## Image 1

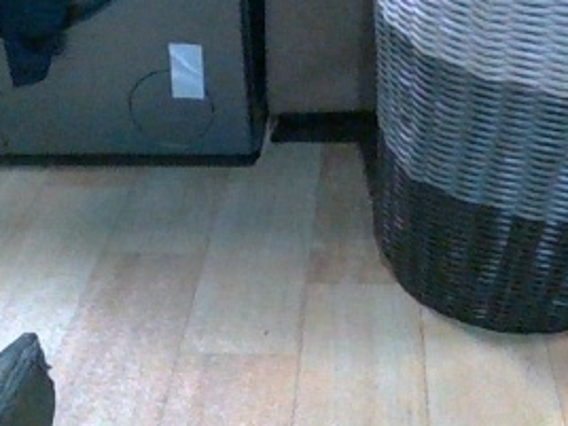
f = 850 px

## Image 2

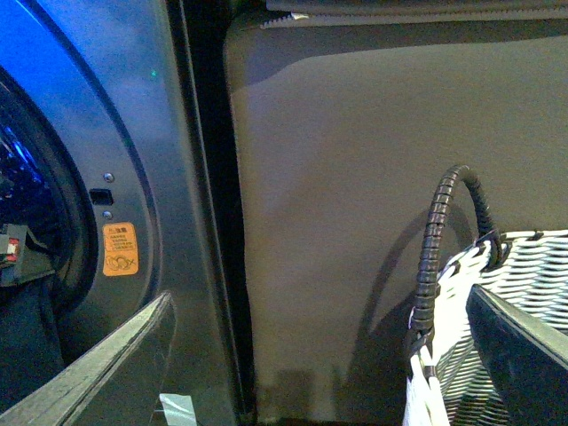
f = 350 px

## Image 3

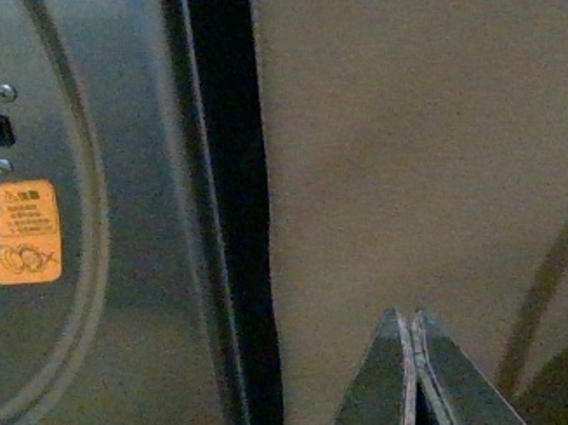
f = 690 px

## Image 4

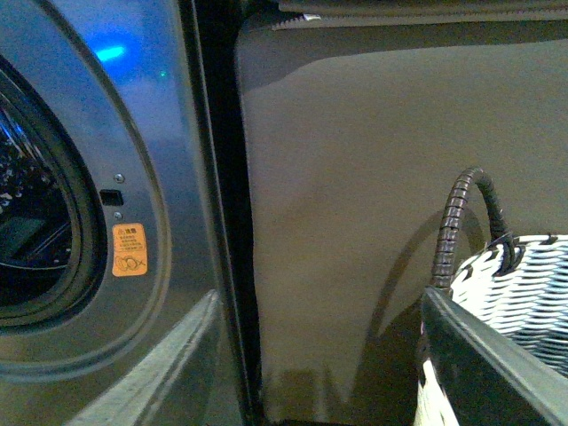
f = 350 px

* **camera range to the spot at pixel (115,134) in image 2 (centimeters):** 26.8
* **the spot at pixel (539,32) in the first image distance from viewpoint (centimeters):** 67.1
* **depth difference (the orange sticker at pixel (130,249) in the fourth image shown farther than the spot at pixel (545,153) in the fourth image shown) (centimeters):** 6.1
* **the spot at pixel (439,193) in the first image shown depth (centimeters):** 82.4
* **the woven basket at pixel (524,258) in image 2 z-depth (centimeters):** 29.1
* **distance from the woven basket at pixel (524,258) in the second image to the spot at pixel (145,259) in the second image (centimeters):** 33.1
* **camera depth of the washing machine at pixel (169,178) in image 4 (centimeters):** 28.4
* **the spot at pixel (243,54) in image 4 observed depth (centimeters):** 25.1
